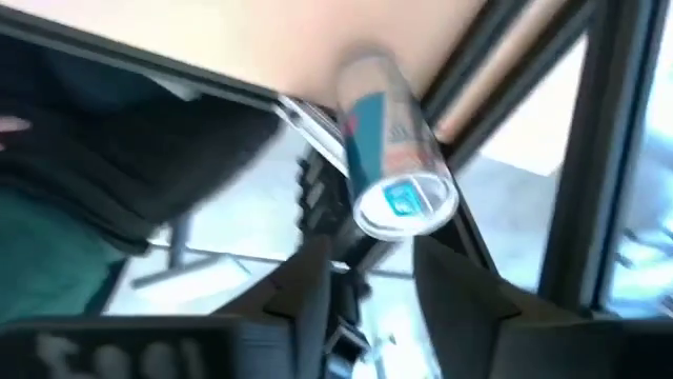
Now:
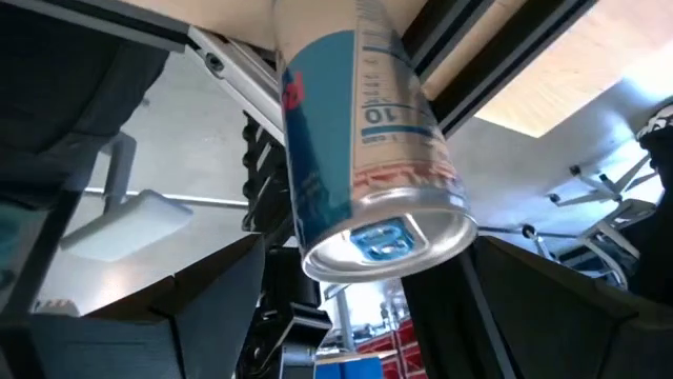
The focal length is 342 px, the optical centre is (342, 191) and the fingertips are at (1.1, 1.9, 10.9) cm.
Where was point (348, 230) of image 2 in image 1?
[380, 188]
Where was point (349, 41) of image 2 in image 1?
[383, 97]
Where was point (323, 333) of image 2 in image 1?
[359, 351]
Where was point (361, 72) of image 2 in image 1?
[388, 111]
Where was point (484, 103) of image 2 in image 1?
[488, 141]
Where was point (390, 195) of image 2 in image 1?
[403, 167]
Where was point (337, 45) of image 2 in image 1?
[376, 99]
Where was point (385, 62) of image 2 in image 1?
[405, 106]
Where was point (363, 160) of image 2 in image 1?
[388, 152]
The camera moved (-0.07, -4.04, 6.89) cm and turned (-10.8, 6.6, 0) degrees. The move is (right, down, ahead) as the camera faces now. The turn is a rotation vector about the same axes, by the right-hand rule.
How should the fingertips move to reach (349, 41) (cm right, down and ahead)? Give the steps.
Match in image 1: (383, 97)
Lens distortion: small
Corrected for the turn = (383, 97) rotated by (10.8, -6.6, 0) degrees = (345, 24)
Disparity in y = 24 − 41 = -17 px
Pixels from centre = 24 − 191 = -167 px
Depth = (focal length × move down − pixels from centre × move ahead) ÷ disparity = (342 × (-4.04) − (-167) × 6.89) ÷ (-17) = (-1381.68 − (-1150.63)) ÷ (-17) = -231.05 ÷ (-17) = 13.6 cm
Right of the camera = (x − centre x) × depth ÷ focal length = (349 − 342) × 13.6 ÷ 342 = 0.3 cm
Down from the camera = (y − centre y) × depth ÷ focal length = (41 − 191) × 13.6 ÷ 342 = -6.0 cm
From the fingertips = (right, down, depth) − fingertips = (0.3, -6.0, 13.6) − (1.1, 1.9, 10.9) = (-0.8, -7.9, 2.7) cm
Between the fingers? no
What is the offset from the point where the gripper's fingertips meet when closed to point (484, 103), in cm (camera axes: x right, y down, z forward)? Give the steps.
Match in image 1: (488, 141)
Lens distortion: small
Corrected for the turn = (488, 141) rotated by (10.8, -6.6, 0) degrees = (449, 76)
Disparity in x = 449 − 484 = -35 px
Pixels from centre = 449 − 342 = 107 px
Depth = (focal length × move right − pixels from centre × move ahead) ÷ disparity = (342 × (-0.07) − 107 × 6.89) ÷ (-35) = (-23.94 − 737.23) ÷ (-35) = -761.17 ÷ (-35) = 21.7 cm
Right of the camera = (x − centre x) × depth ÷ focal length = (484 − 342) × 21.7 ÷ 342 = 9.0 cm
Down from the camera = (y − centre y) × depth ÷ focal length = (103 − 191) × 21.7 ÷ 342 = -5.6 cm
From the fingertips = (right, down, depth) − fingertips = (9.0, -5.6, 21.7) − (1.1, 1.9, 10.9) = (7.9, -7.5, 10.8) cm
Between the fingers? no
